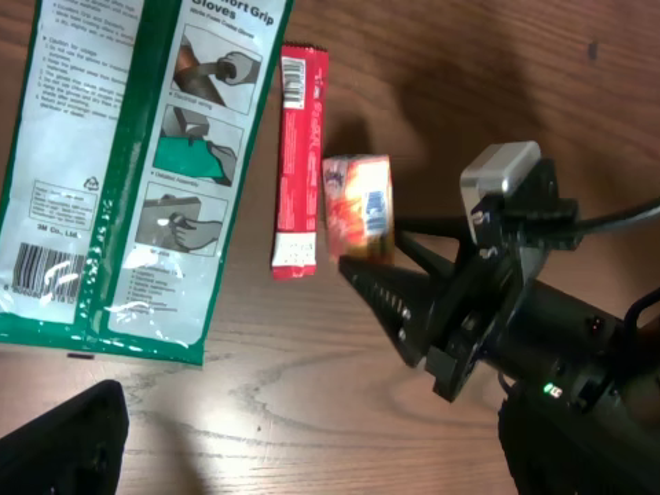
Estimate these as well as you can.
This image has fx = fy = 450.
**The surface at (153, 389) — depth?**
~310 mm

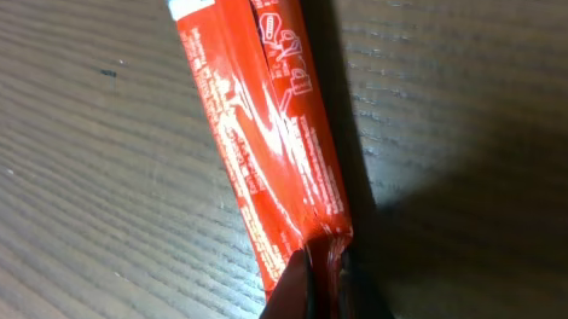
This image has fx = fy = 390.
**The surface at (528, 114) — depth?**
~74 mm

